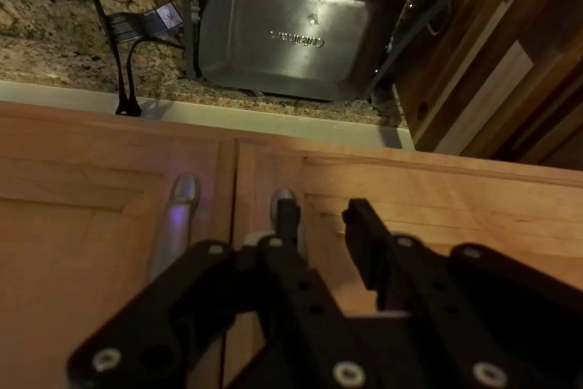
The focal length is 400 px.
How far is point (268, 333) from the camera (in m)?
0.115
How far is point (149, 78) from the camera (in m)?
0.735
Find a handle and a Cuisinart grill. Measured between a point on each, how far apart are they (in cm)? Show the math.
Handle: at (170, 246), depth ≈ 17.2 cm
Cuisinart grill: at (310, 49), depth ≈ 58.6 cm
Offset in the image plane ≈ 26.7 cm
Depth offset = 58.6 - 17.2 = 41.4 cm
Straight-line distance = √(offset in the image plane² + depth offset²) = √(26.7² + 41.4²) = 49.3 cm
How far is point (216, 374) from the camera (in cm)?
16.7
